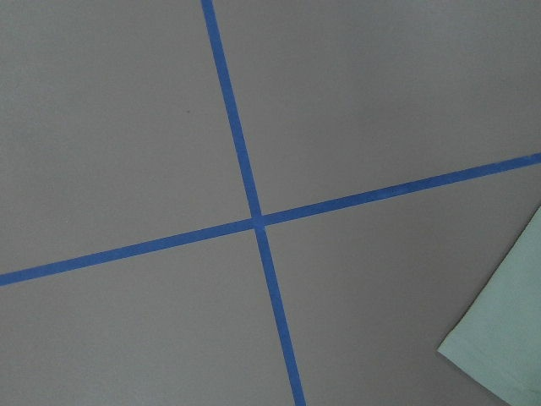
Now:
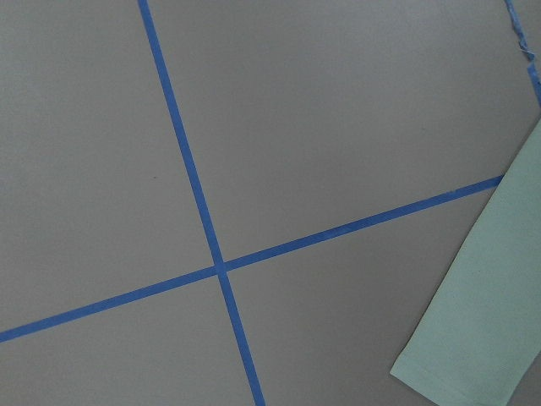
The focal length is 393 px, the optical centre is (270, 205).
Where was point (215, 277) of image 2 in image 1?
[252, 230]
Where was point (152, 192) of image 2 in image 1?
[186, 129]
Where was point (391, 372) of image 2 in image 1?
[439, 350]
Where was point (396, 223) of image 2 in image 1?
[461, 187]
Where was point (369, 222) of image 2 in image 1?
[431, 182]
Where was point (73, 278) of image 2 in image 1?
[92, 220]
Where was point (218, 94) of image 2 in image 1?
[269, 19]
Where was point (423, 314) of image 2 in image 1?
[480, 290]
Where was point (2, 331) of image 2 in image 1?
[11, 272]
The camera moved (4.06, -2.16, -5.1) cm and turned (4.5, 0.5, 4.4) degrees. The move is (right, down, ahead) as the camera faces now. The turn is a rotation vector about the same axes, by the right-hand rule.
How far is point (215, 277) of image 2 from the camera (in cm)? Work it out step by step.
Match in image 1: (252, 230)
Lens distortion: small
With the camera's turn undone = (252, 230) rotated by (-4.5, -0.5, -4.4) degrees = (252, 263)
Shift in x = 252 - 215 = 37 px
Pixels from centre = 252 - 270 = -18 px
Depth = (focal length * move right - pixels from centre * move ahead) / shift = (393 * 4.06 - (-18) * (-5.1)) / 37 = (1595.58 - 91.8) / 37 = 1503.78 / 37 = 40.6 cm
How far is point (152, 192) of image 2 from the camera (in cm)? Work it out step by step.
Match in image 1: (186, 129)
Lens distortion: small
With the camera's turn undone = (186, 129) rotated by (-4.5, -0.5, -4.4) degrees = (179, 167)
Shift in x = 179 - 152 = 27 px
Pixels from centre = 179 - 270 = -91 px
Depth = (focal length * move right - pixels from centre * move ahead) / shift = (393 * 4.06 - (-91) * (-5.1)) / 27 = (1595.58 - 464.1) / 27 = 1131.48 / 27 = 41.9 cm
